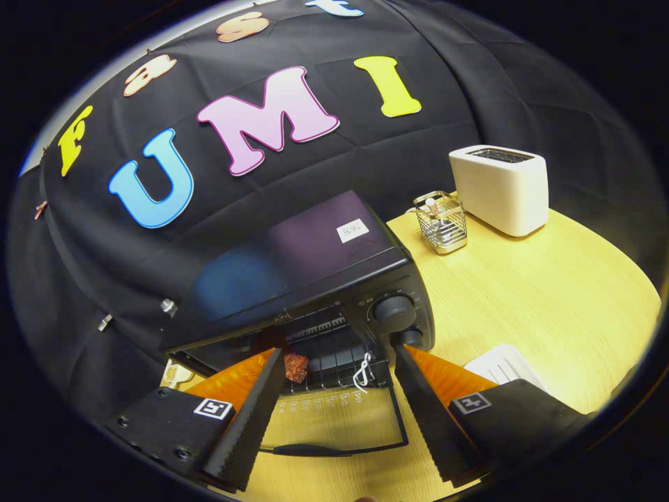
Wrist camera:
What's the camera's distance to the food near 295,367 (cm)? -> 24.7 centimeters
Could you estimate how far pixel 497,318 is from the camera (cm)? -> 23.8 centimeters
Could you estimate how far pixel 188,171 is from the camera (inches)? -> 21.2 inches
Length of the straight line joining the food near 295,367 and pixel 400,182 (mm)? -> 651 millimeters
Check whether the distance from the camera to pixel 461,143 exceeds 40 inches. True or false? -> false
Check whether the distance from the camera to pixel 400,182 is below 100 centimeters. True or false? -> true
